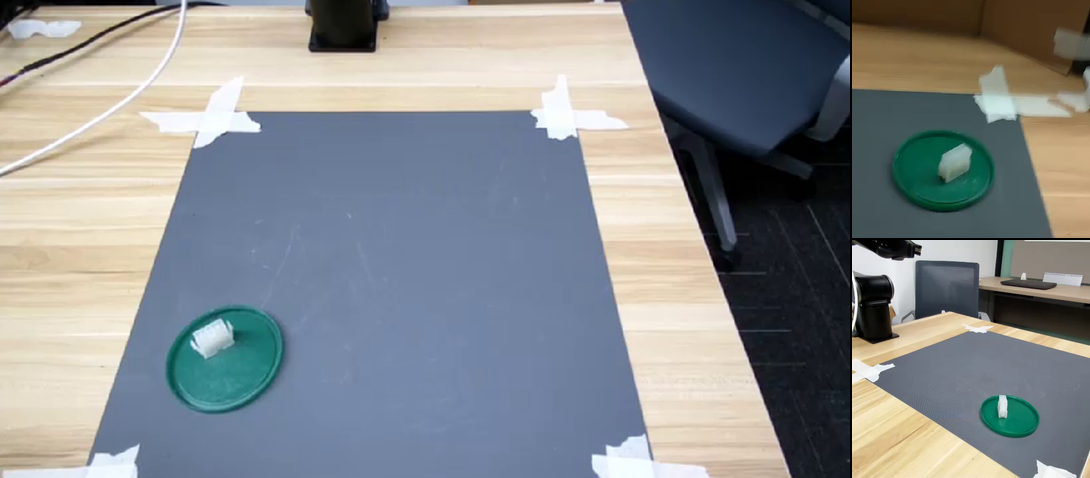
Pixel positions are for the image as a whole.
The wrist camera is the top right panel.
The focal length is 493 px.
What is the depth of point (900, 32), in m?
0.591
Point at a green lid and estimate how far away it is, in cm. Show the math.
Location: (919, 169)
Edges: (892, 170), (993, 170)
Span in the image = 993 - 892 = 101 px
Real span ~ 8.6 cm
Depth = focal length * real span / span in the image = 493 * 8.6 / 101 = 42.0 cm
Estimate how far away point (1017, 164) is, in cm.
44.0
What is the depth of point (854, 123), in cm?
45.1
